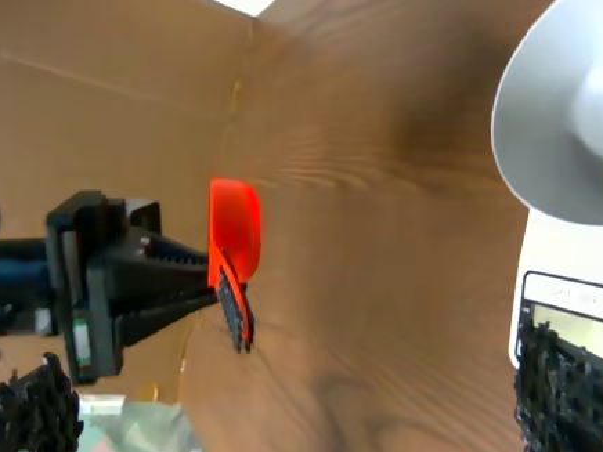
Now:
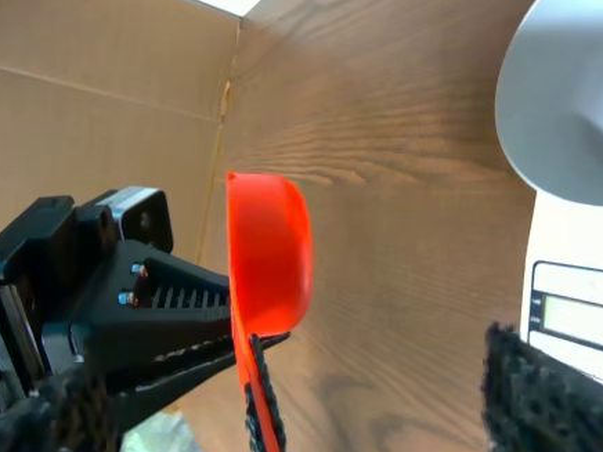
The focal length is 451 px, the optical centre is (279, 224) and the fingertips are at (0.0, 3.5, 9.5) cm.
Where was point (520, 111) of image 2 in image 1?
[517, 127]
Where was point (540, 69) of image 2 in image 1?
[533, 91]
